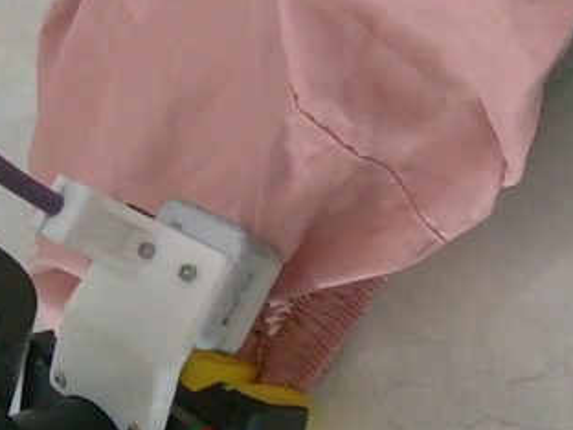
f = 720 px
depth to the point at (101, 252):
23 cm
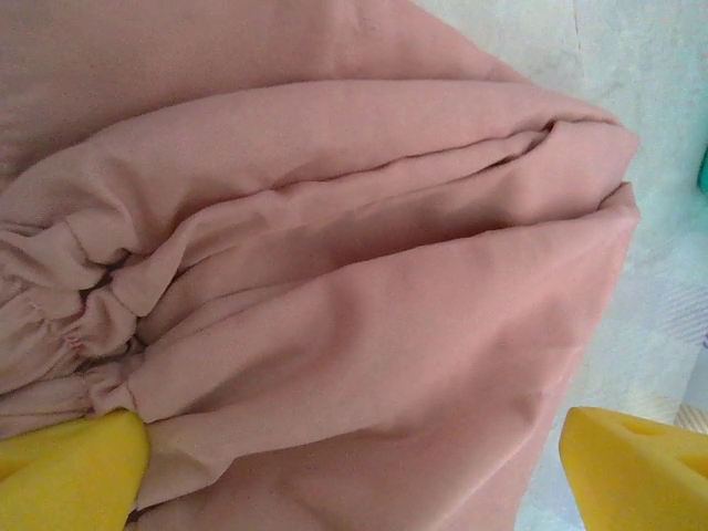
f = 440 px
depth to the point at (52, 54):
8 cm
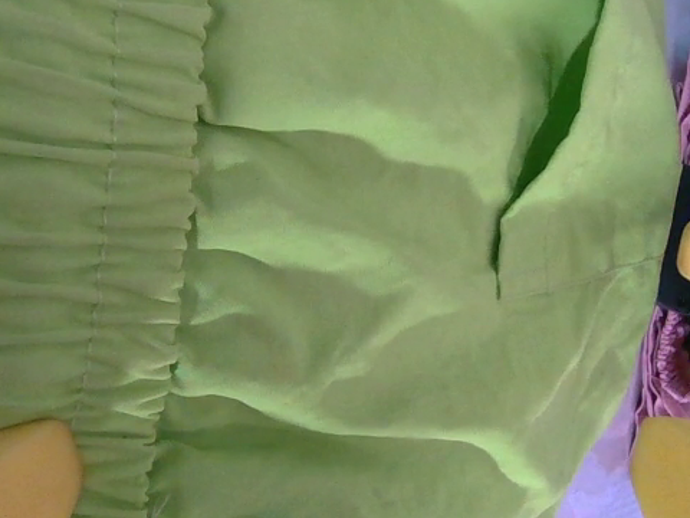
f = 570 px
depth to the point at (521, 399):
15 cm
